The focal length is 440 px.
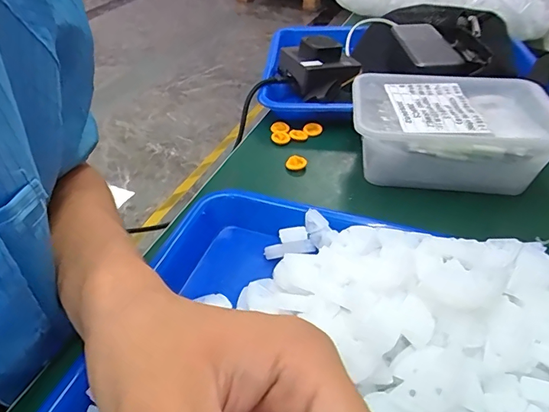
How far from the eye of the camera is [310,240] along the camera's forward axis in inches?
12.75

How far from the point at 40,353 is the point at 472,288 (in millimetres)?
245

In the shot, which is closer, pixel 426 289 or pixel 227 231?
pixel 426 289

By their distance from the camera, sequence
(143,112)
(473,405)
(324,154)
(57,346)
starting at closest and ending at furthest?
(473,405), (57,346), (324,154), (143,112)

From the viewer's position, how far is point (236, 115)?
1.780 meters

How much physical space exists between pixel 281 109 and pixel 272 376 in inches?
14.31

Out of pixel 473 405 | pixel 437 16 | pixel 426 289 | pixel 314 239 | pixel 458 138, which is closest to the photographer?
pixel 473 405

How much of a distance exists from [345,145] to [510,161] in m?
0.152

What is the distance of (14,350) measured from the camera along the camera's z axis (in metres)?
0.229

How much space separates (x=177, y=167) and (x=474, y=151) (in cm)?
130.4

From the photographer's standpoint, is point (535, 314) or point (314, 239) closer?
point (535, 314)

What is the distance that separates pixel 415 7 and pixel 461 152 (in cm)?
36.4

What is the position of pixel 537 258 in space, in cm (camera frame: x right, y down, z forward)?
(15.1, 3.0, 26.2)

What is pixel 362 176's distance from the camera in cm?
41.3

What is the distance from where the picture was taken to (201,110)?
1.897 m

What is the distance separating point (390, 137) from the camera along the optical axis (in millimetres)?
357

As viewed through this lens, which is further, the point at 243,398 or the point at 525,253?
the point at 525,253

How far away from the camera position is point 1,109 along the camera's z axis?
0.183 metres

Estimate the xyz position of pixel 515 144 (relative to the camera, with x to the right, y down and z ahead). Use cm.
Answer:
(18.8, -4.9, 35.0)

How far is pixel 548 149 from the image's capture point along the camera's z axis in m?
0.350

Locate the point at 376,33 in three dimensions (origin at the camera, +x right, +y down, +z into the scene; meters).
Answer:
(0.149, -0.253, 0.641)

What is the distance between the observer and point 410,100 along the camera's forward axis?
0.407m

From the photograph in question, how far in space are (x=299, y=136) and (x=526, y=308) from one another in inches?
11.23
